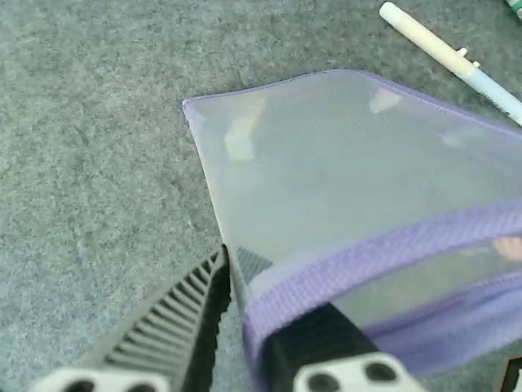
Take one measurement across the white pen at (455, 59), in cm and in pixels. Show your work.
Actual size ≈ 2.0 cm
Edges: (448, 69), (465, 48)
Size in pixels = √((465 - 448)² + (69 - 48)²) = 27 px
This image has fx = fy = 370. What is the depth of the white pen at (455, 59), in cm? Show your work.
Depth = focal length · actual size / size in pixels = 370 · 2.0 / 27 = 27.4 cm
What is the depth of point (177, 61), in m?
0.275
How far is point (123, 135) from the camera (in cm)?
27.3
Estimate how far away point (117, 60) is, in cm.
27.5
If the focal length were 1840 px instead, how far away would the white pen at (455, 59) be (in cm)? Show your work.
Depth = focal length · actual size / size in pixels = 1840 · 2.0 / 27 = 136.3 cm
